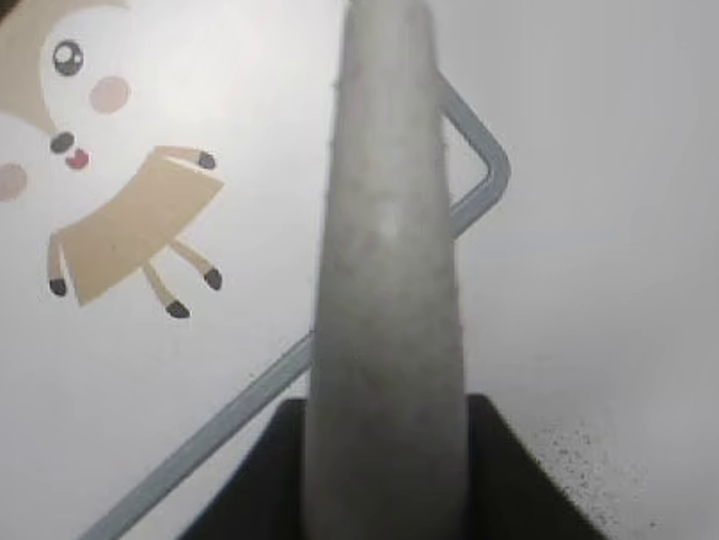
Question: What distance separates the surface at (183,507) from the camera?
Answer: ~30 cm

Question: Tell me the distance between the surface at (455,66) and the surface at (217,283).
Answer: ~11 cm

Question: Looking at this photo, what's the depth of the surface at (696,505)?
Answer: ~30 cm

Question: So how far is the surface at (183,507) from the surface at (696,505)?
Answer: ~18 cm

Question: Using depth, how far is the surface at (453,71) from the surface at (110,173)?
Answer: ~12 cm

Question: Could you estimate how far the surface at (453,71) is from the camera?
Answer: ~30 cm

